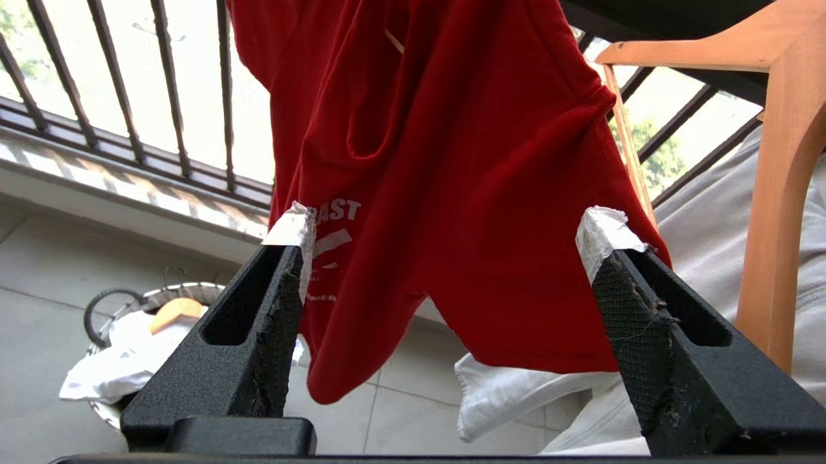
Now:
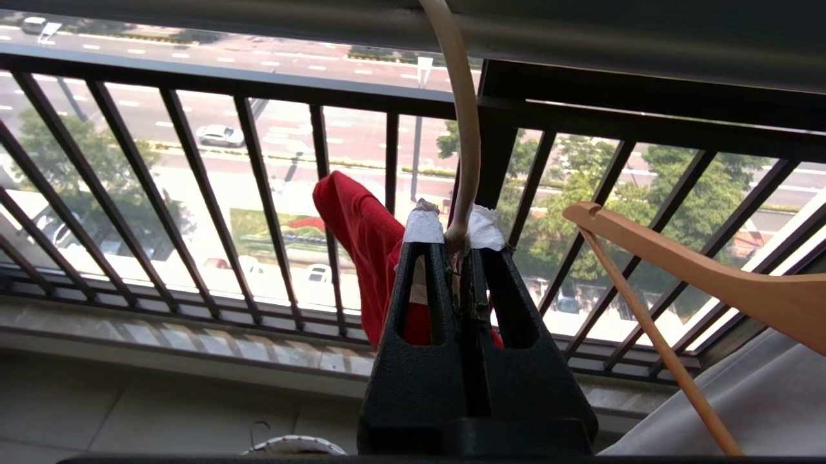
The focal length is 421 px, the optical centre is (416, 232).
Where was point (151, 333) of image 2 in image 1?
[57, 166]
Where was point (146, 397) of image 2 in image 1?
[44, 239]
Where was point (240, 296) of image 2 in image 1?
[170, 147]
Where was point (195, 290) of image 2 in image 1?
[119, 130]
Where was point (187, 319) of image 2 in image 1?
[105, 159]
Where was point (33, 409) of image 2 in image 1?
out of view
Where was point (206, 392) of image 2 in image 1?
[114, 245]
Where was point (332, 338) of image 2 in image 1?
[262, 205]
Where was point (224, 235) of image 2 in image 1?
[166, 62]
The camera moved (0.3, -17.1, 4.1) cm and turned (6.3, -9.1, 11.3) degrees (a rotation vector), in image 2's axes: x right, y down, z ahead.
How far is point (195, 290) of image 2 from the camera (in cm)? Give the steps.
In image 1: (119, 130)
Lens distortion: small
Without the rotation = (119, 130) rotated by (-6.3, 9.1, -11.3) degrees = (204, 232)
Parallax in y = 232 − 290 = -58 px
Pixels from centre = 232 − 232 = 0 px
Depth = (focal length × move down − pixels from centre × move ahead) ÷ parallax = (421 × (-17.1) − 0 × 4.1) ÷ (-58) = (-7199.1 − 0) ÷ (-58) = -7199.1 ÷ (-58) = 124.1 cm
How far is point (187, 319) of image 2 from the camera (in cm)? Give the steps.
In image 1: (105, 159)
Lens distortion: small
Without the rotation = (105, 159) rotated by (-6.3, 9.1, -11.3) degrees = (196, 260)
Parallax in y = 260 − 319 = -59 px
Pixels from centre = 260 − 232 = 28 px
Depth = (focal length × move down − pixels from centre × move ahead) ÷ parallax = (421 × (-17.1) − 28 × 4.1) ÷ (-59) = (-7199.1 − 114.8) ÷ (-59) = -7313.9 ÷ (-59) = 124.0 cm
